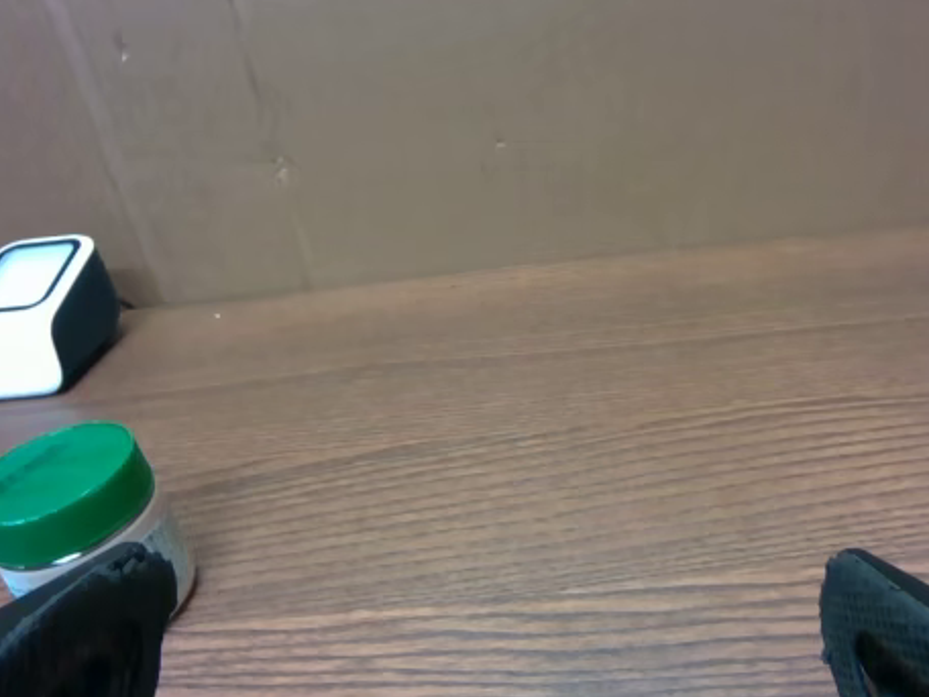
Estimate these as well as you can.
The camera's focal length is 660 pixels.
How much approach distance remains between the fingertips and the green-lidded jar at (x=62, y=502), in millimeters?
135
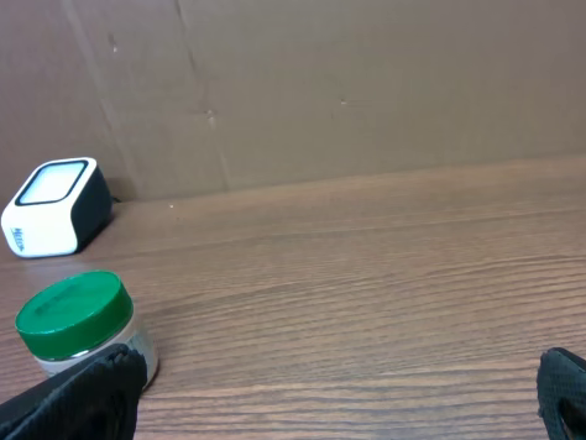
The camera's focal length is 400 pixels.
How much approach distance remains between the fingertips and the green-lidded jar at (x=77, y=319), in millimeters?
135
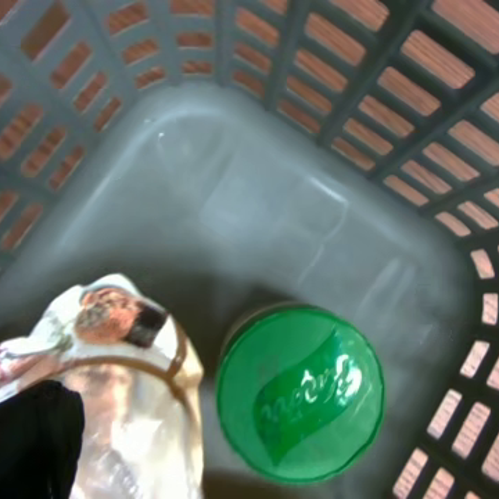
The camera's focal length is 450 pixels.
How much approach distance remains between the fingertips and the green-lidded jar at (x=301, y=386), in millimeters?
60
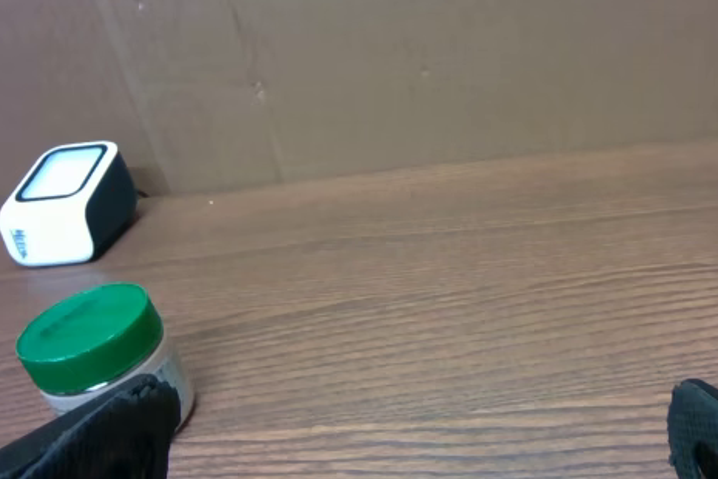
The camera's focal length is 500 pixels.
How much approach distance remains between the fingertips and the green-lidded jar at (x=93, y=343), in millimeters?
135
